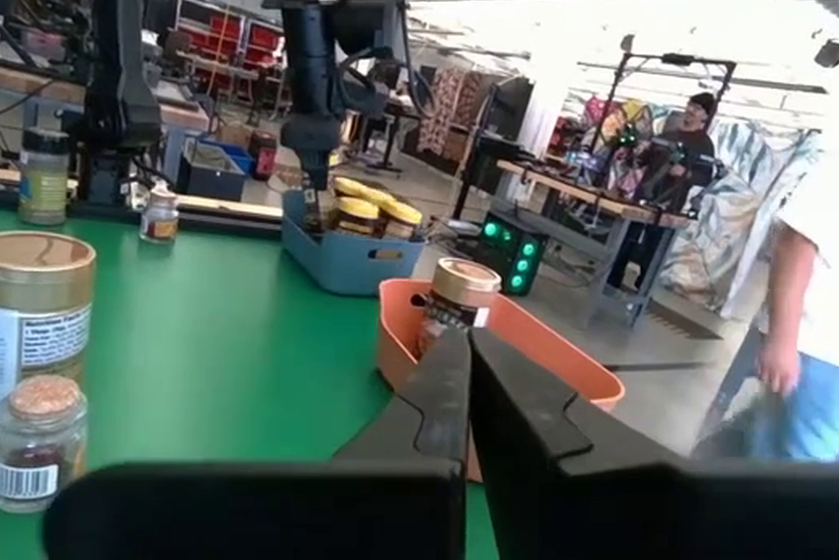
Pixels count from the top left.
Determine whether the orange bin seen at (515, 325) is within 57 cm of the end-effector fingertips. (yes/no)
yes
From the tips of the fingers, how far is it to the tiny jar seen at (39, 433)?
About 24.6 cm from the tiny jar seen at (39, 433).
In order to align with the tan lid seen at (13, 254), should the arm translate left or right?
Left!
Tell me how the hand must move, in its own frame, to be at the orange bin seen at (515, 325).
In gripper coordinates, the offset from the fingertips to the orange bin seen at (515, 325) is 9.5 cm right, 17.9 cm down and 37.1 cm forward.
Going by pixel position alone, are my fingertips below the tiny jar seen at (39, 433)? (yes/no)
No.
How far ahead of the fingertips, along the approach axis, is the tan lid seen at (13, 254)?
The tan lid seen at (13, 254): 18.2 cm.
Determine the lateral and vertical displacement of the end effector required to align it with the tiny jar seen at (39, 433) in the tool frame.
To center the tiny jar seen at (39, 433) on the tool axis, the gripper moves 19.1 cm left and 10.8 cm down.
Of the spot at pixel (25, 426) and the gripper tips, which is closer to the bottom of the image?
The spot at pixel (25, 426) is closer to the bottom edge than the gripper tips.
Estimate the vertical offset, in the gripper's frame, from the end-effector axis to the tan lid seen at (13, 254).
In the gripper's frame, the vertical correction needed to align with the tan lid seen at (13, 254) is 4.0 cm down.
